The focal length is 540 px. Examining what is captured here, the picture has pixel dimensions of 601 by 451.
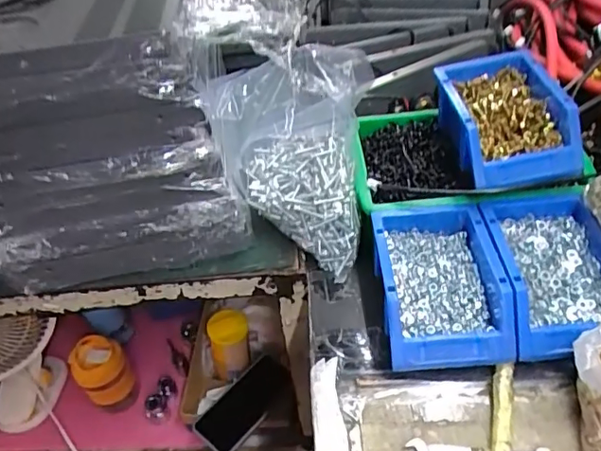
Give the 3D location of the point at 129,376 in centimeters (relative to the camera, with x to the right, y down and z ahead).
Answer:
(-28.9, 25.5, 90.3)

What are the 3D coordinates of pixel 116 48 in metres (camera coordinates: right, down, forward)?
(-0.147, -0.142, 0.430)

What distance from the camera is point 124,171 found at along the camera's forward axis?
1.638 ft

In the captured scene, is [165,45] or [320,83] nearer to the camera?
[165,45]

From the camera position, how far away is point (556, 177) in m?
0.513

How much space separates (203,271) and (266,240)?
0.080 m

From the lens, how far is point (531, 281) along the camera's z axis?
48.7cm

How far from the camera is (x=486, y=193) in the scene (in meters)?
0.521

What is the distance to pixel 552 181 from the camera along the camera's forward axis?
52.0 cm

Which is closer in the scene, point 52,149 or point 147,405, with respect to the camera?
point 52,149

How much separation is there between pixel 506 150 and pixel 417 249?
13.3 cm

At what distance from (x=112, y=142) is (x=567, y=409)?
1.509ft

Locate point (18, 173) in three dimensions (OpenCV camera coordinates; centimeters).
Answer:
(-25.7, -4.7, 48.7)

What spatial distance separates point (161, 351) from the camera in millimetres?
965

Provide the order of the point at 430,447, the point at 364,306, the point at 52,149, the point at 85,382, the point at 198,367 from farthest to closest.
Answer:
the point at 198,367 → the point at 85,382 → the point at 364,306 → the point at 52,149 → the point at 430,447

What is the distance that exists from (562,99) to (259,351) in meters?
0.633

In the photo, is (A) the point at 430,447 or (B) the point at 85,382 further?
(B) the point at 85,382

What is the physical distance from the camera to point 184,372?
3.114 ft

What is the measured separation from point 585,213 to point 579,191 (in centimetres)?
3.5

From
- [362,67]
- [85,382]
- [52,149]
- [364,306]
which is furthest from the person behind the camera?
[85,382]

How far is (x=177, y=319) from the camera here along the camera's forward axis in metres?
1.010

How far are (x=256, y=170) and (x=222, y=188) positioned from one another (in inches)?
3.75

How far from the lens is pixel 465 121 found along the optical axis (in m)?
0.521
